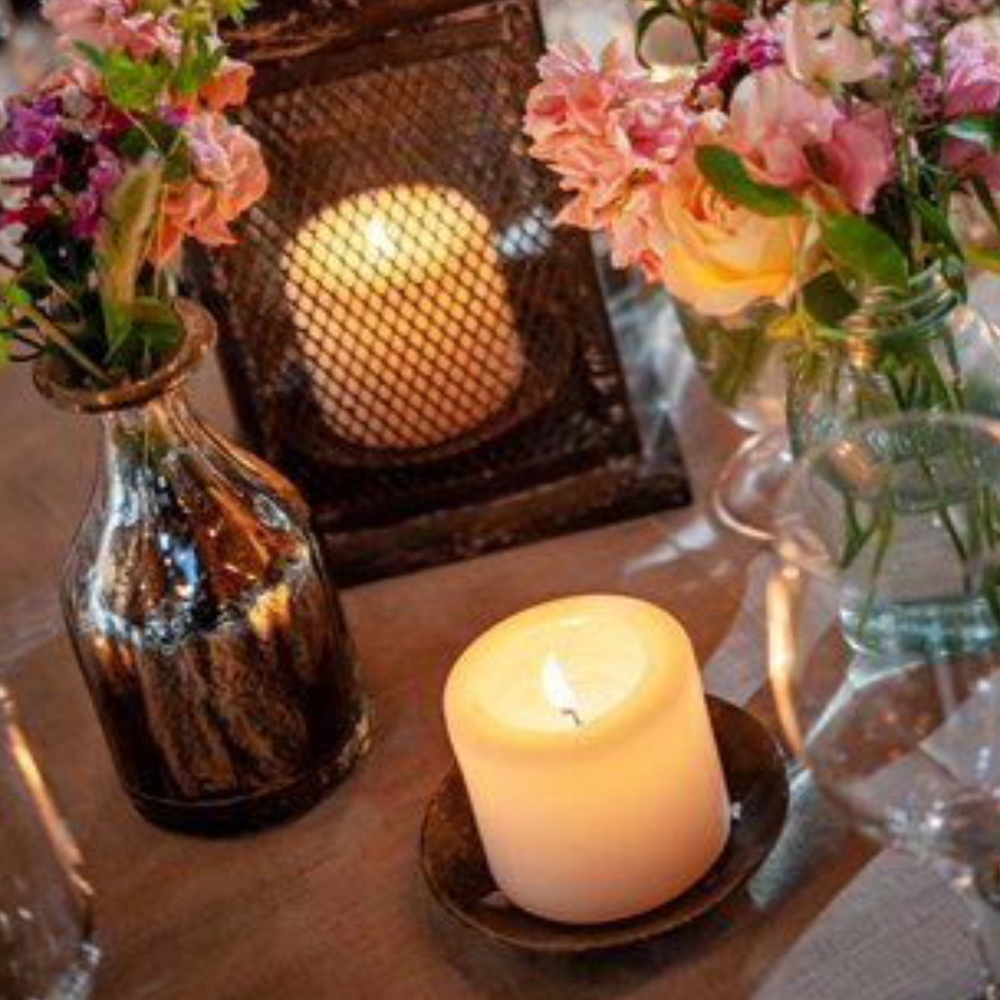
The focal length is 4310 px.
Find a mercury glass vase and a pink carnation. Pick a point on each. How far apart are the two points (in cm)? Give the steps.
Mercury glass vase: pixel (202, 610), depth ≈ 108.8 cm
Pink carnation: pixel (606, 143), depth ≈ 105.0 cm
Gap in the image plane ≈ 15.6 cm
Depth gap = 108.8 - 105.0 = 3.8 cm
Total distance = sqrt(gap in the image plane^2 + depth gap^2) = sqrt(15.6^2 + 3.8^2) = 16.1 cm
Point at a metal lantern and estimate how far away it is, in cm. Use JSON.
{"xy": [389, 143], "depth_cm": 116.7}
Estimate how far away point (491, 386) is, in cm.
120.1
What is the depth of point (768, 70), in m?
1.02
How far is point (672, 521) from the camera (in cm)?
120.6
